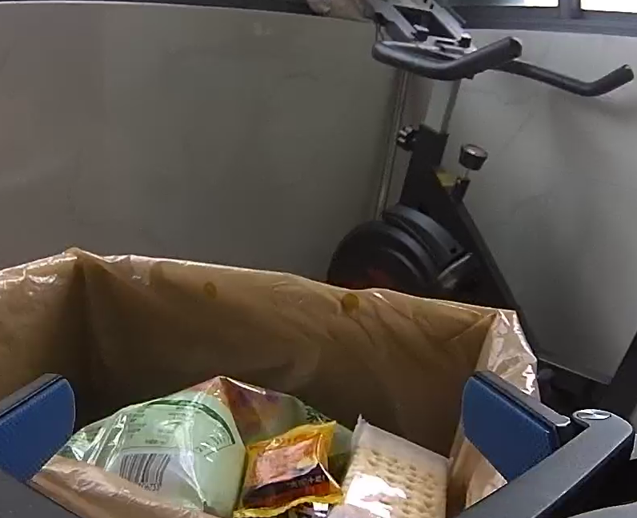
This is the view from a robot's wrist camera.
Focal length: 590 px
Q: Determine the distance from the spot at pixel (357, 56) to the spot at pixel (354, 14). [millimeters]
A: 97
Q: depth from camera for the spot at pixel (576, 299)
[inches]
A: 43.6
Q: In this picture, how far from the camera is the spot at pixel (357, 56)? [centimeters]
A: 131.3
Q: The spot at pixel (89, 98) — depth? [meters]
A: 1.034
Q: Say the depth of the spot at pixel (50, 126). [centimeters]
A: 100.8
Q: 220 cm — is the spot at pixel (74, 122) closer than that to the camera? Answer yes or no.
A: Yes.
